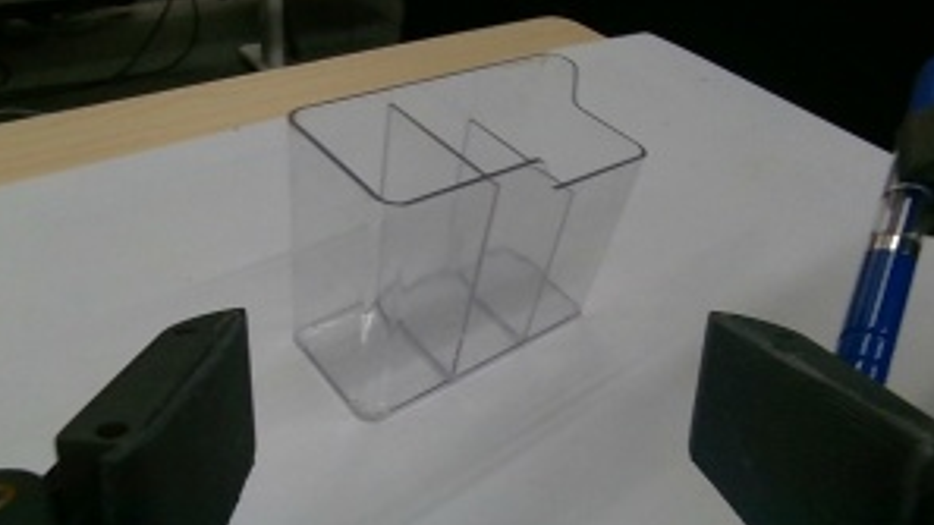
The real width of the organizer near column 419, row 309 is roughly 13.2 centimetres.
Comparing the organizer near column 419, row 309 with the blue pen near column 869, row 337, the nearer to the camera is the blue pen.
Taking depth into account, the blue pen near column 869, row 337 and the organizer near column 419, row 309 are 13.2 centimetres apart.
